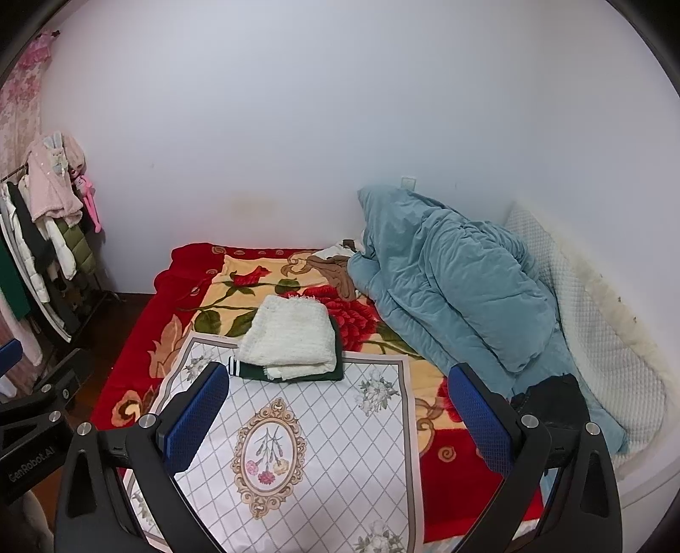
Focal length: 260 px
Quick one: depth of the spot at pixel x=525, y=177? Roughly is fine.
around 121 centimeters
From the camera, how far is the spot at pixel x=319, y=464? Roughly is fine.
around 57 centimeters
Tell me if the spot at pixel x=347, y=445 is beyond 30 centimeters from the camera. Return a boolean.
true
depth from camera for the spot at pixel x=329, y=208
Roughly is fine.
around 132 centimeters
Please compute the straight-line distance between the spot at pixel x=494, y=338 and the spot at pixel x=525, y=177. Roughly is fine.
around 114 centimeters
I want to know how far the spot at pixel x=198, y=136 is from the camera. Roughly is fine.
around 103 centimeters
